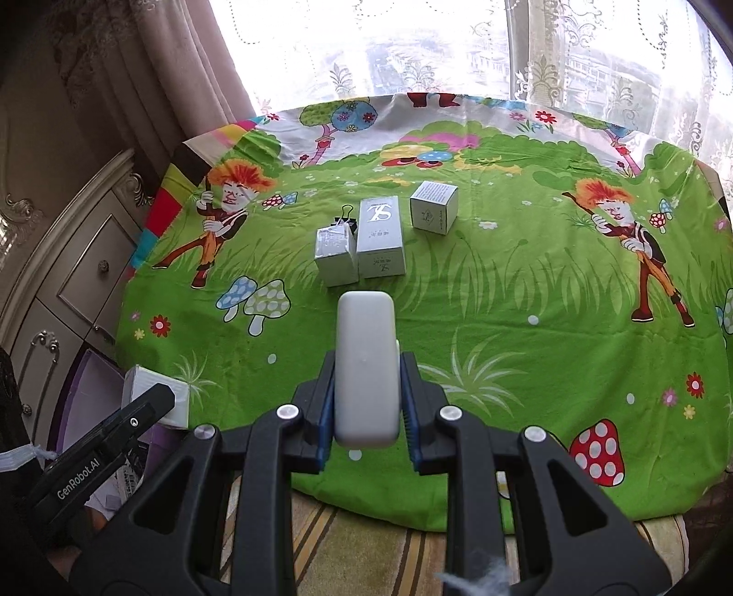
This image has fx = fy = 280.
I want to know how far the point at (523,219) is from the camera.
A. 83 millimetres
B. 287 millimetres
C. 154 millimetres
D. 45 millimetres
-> B.
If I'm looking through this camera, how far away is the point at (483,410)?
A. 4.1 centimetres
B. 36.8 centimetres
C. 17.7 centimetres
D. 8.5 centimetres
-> C.
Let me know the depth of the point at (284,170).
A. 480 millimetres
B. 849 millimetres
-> A.
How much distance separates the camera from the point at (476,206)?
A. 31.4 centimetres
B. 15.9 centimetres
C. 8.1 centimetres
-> A.
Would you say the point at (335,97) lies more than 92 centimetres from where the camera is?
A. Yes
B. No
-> B.
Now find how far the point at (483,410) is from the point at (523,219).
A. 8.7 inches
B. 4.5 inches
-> A.
